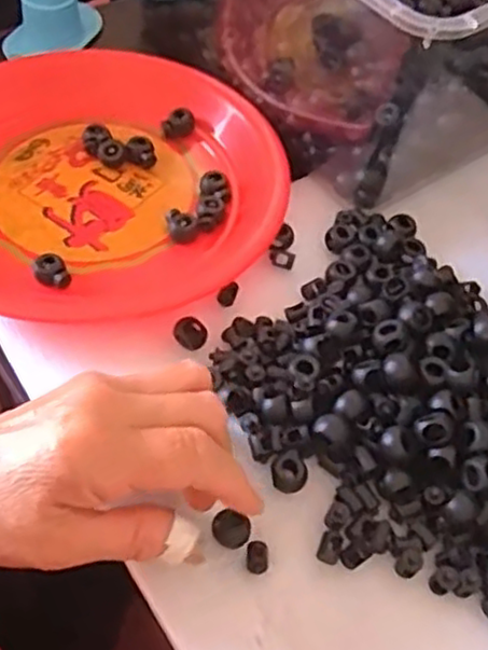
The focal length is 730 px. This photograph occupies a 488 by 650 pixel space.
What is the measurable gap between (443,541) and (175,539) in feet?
0.414

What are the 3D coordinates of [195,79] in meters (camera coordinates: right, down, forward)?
(-0.033, -0.164, 0.491)

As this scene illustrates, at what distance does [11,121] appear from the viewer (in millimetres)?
476

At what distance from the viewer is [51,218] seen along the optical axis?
16.81 inches

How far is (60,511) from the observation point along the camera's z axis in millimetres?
267

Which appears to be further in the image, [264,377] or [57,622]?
[57,622]

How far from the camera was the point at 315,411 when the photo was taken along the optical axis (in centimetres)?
35.7

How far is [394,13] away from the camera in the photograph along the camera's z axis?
336mm

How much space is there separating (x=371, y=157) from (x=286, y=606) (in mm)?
257

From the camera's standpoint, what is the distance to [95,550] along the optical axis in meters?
0.280

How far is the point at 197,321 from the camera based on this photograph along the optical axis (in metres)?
0.385

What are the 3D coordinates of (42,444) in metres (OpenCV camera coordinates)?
(-0.075, 0.044, 0.267)

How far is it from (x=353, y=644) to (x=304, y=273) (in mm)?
199

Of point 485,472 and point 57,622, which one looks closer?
point 485,472

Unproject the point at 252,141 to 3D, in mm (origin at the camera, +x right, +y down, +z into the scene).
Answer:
(5, -112, 454)

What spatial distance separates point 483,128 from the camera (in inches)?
18.25

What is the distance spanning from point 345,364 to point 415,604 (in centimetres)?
11.6

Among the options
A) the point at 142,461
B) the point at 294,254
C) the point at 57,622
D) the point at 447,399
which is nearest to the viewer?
the point at 142,461

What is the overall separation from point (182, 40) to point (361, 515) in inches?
13.66

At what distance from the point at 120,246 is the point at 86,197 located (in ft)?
0.146

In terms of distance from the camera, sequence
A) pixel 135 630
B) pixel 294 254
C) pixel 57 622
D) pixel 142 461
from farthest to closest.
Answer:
pixel 135 630 > pixel 57 622 > pixel 294 254 > pixel 142 461

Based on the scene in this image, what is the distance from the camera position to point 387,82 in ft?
1.469
